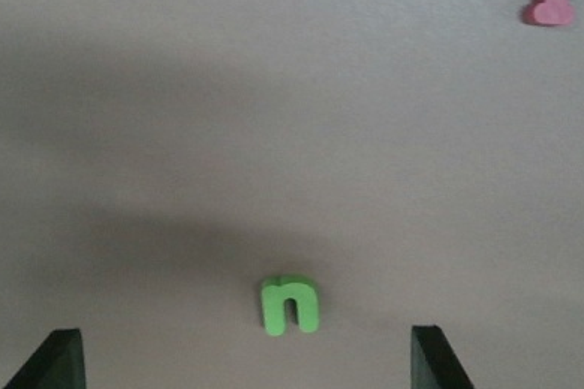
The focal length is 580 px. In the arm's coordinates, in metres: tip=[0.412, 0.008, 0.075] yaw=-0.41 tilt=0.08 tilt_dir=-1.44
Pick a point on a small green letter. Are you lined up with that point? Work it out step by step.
Small green letter: at (298, 289)
Going straight down, the gripper lands at: (250, 233)
Offset right in the picture ~ 0.019 m
Offset up in the picture ~ -0.022 m
Picture right, in the arm's axes = (cos(yaw), sin(yaw)) = (cos(-0.41), sin(-0.41)) = (0.917, -0.399)
Picture up, in the arm's axes = (-sin(yaw), cos(yaw)) = (0.399, 0.917)
Move = offset right * picture right + offset up * picture up = 0.019 * (0.917, -0.399) + (-0.022) * (0.399, 0.917) = (0.009, -0.028) m
Target = tip + move = (0.412, 0.008) + (0.009, -0.028) = (0.421, -0.020) m
Length of the move = sqrt(0.009**2 + (-0.028)**2) = 0.029 m
Lined up (within 0.02 m)? 0.029 >= 0.02, so no
